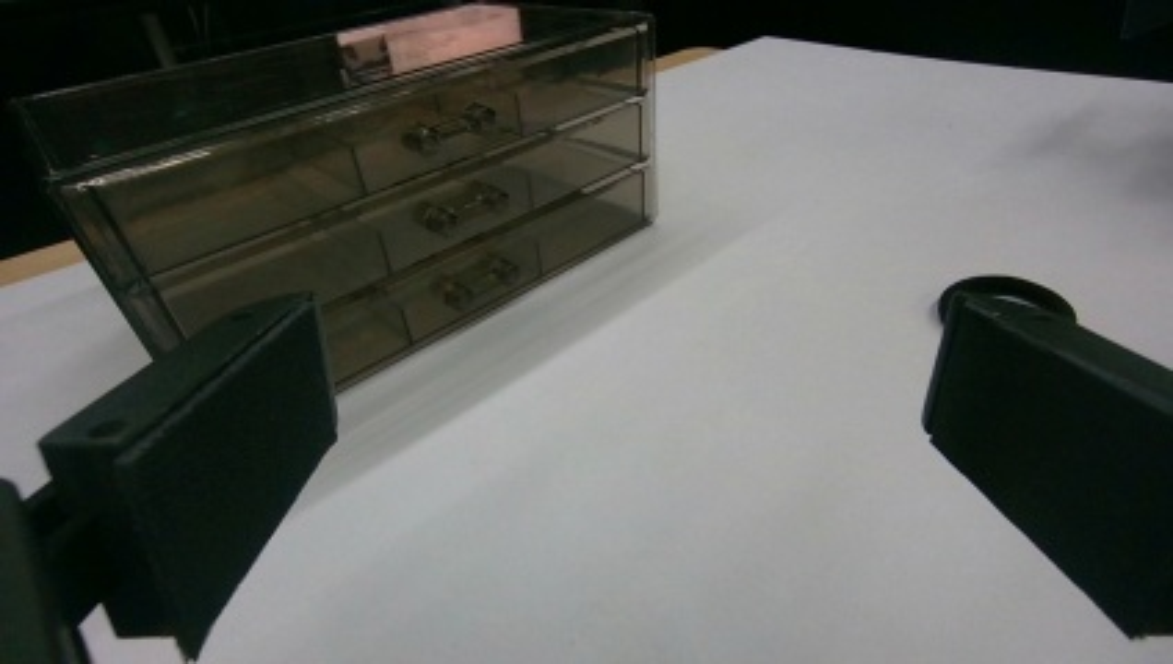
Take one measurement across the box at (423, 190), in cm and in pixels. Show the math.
Actual size ≈ 23.0 cm
Edge pixels: (93, 262), (650, 142)
Size in the image = √((650 − 93)² + (262 − 142)²) = 570 px
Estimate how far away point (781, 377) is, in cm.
22.7
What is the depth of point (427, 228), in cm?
23.5
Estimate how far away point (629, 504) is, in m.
0.19
